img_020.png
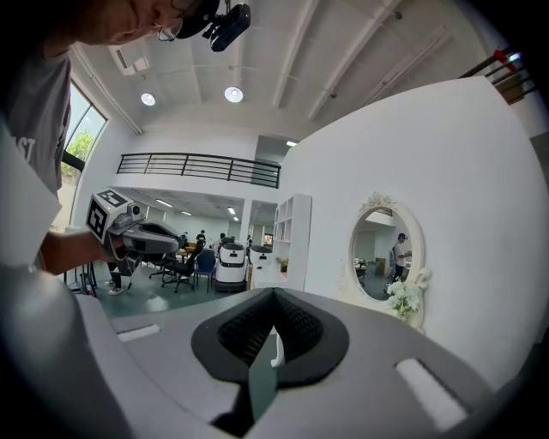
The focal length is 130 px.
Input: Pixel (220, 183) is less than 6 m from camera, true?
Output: yes
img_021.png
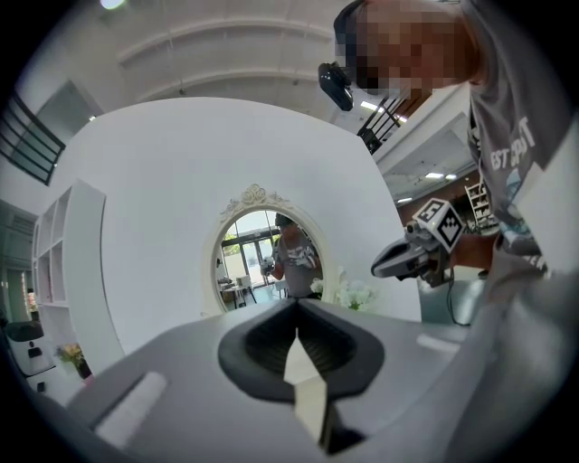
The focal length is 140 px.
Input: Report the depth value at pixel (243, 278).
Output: Pixel (243, 278) sits about 0.55 m away.
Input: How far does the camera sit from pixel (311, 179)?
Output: 0.67 m.
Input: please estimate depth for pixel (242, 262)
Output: Around 0.55 m.
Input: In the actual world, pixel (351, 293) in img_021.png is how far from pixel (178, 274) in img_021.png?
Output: About 0.67 m, straight-line.
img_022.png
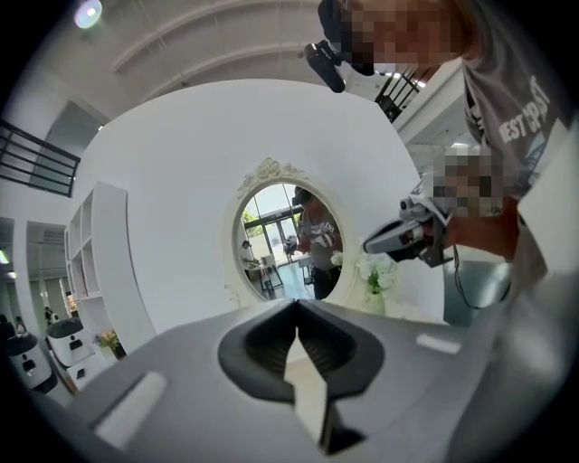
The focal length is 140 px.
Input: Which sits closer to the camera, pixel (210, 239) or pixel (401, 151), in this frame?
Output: Looks like pixel (210, 239).
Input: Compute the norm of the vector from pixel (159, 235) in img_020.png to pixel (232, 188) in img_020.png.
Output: Roughly 3.70 m.
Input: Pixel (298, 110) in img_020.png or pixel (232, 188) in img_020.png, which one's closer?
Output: pixel (232, 188) in img_020.png
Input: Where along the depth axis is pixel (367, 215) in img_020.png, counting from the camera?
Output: 0.80 m.
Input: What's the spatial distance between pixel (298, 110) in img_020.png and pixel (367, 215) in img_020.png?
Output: Best guess: 5.53 m.
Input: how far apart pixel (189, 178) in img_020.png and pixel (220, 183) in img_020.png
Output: Just about 1.03 m.
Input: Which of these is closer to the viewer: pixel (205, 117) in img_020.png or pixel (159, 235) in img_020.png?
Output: Pixel (159, 235) in img_020.png, it seems.
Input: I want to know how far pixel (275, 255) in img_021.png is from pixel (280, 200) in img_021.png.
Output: 0.24 m or so.
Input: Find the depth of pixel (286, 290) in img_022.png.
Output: 0.58 m or so.
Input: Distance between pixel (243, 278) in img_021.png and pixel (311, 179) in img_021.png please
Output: Roughly 0.57 m.
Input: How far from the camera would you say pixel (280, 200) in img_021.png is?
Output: 0.58 m or so.
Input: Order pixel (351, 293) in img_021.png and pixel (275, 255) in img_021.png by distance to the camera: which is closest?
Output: That's pixel (351, 293) in img_021.png.
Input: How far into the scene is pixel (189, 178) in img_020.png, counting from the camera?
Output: 3.43 m.
